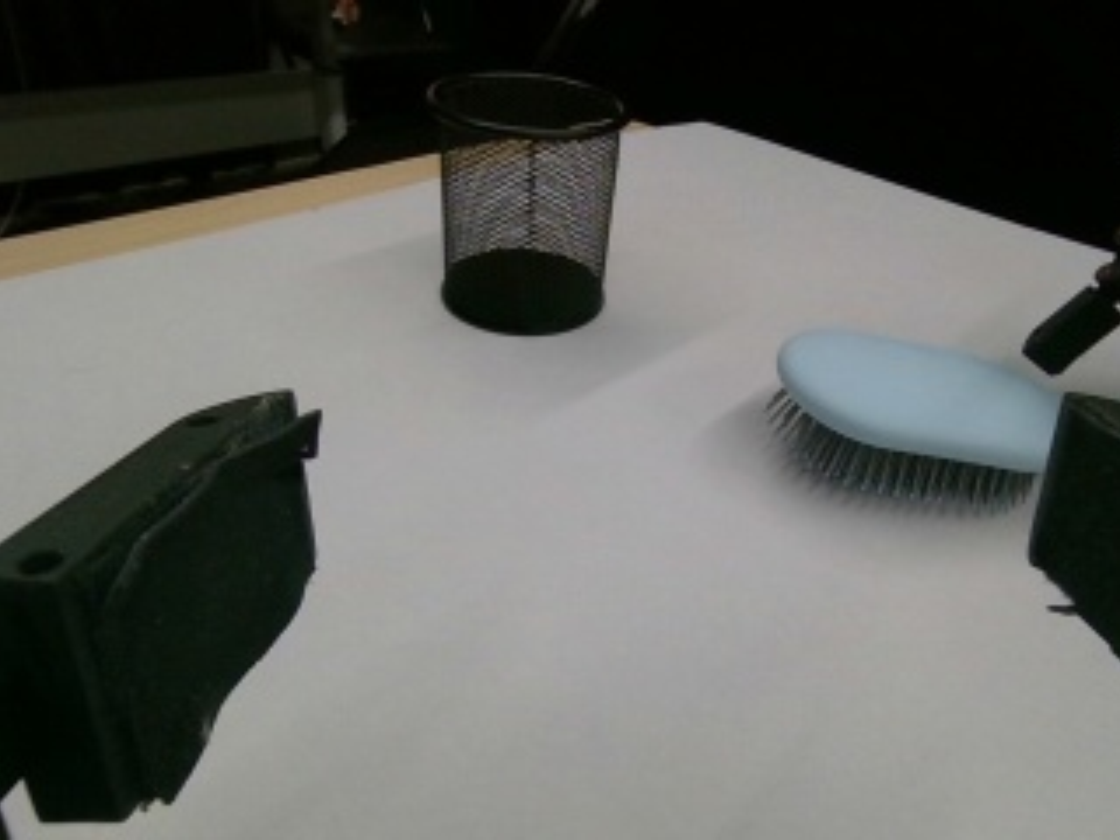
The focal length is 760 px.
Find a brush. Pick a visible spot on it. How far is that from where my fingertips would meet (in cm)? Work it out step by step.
Where the fingertips would meet: pixel (690, 433), depth ≈ 11.2 cm
Brush: pixel (908, 421), depth ≈ 28.3 cm
Forward = object depth − fingertip depth = 28.3 − 11.2 = 17.1 cm
Right of the fingertips ≈ 9.7 cm
Down from the fingertips ≈ -0.1 cm
Total distance = √(forward² + right² + down²) = √(17.1² + 9.7² + (-0.1)²) = 19.7 cm
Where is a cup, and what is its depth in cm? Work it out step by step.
Pixel: (547, 253)
Edges: (526, 75), (526, 334)
Size in the image = 334 − 75 = 259 px
Real size ≈ 12.6 cm
Depth = focal length × real size / size in the image = 760 × 12.6 / 259 = 37.0 cm
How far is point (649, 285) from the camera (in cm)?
42.2
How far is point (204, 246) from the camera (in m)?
0.40
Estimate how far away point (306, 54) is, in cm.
182.7
